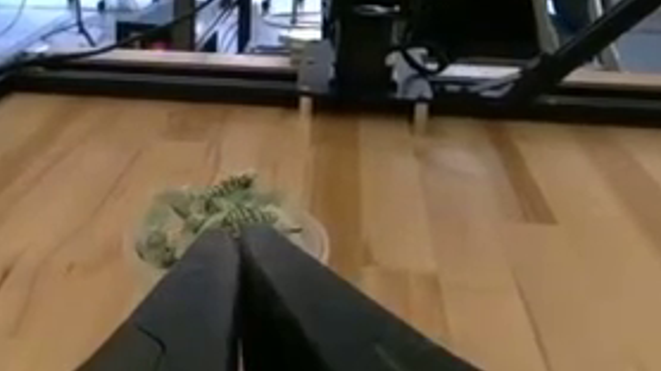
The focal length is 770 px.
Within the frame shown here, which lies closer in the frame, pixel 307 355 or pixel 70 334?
pixel 307 355

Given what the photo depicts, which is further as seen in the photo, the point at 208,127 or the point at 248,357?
the point at 208,127

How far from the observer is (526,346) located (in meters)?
0.433

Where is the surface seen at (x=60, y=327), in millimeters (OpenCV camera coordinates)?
(-145, 77, 400)

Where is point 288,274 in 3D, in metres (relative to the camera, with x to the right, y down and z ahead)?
(-0.005, 0.010, 0.089)

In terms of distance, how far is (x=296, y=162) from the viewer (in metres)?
0.637

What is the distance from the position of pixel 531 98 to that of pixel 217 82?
0.990 feet

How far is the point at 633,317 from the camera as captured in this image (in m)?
0.468

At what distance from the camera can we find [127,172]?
59.0 cm

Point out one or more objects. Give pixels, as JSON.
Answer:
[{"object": "cup", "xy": [224, 219]}]

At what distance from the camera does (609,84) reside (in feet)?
2.700

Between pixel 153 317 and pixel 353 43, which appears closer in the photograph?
pixel 153 317

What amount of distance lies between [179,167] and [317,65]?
0.252 m

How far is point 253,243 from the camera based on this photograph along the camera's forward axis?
0.327 ft

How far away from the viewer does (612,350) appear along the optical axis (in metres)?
0.437

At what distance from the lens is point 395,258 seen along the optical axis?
504 millimetres

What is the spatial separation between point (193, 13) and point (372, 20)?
1537 mm
